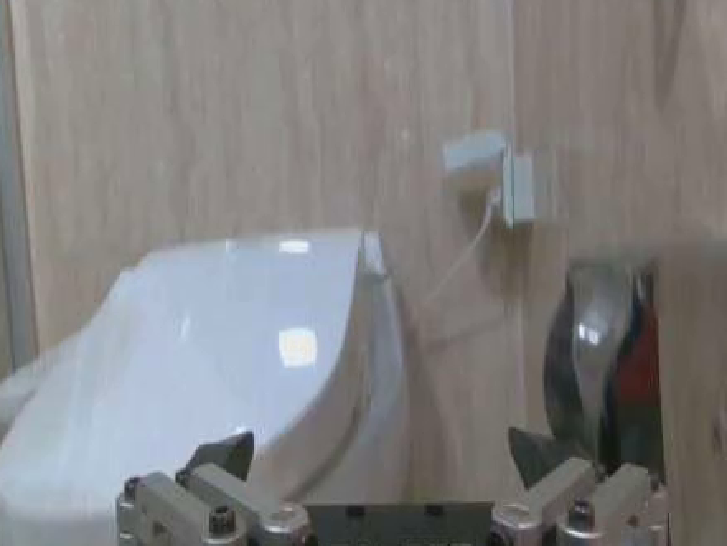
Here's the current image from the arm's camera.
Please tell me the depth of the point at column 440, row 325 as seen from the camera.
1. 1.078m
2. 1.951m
1
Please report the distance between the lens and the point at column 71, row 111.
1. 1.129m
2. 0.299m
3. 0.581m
1
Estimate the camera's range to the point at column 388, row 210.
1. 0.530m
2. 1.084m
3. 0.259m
2
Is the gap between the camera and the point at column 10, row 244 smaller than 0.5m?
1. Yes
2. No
2
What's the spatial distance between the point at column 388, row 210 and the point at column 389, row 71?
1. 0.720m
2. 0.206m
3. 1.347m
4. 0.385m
2
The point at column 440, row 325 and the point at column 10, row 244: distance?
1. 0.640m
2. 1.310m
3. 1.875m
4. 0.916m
4
